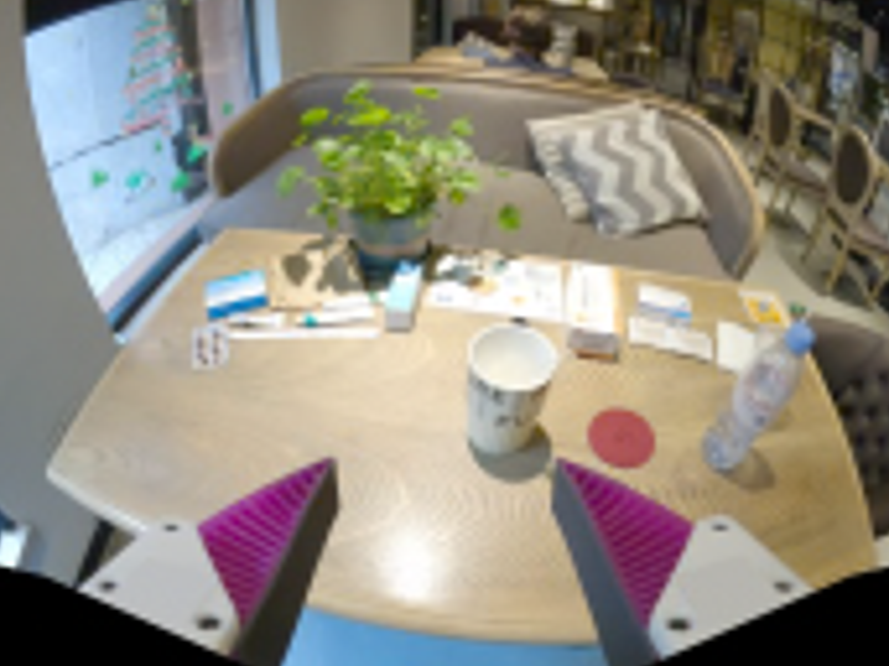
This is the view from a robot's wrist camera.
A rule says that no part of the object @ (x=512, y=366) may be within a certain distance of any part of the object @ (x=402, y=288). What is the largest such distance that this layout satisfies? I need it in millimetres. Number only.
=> 167
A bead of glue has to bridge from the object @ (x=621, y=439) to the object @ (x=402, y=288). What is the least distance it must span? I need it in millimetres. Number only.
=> 280
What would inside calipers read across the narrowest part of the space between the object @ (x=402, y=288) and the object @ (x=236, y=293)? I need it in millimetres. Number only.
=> 196
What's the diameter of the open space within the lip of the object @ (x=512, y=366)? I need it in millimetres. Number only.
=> 85
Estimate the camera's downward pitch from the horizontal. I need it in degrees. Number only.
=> 44
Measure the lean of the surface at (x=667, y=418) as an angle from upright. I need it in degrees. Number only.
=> 90
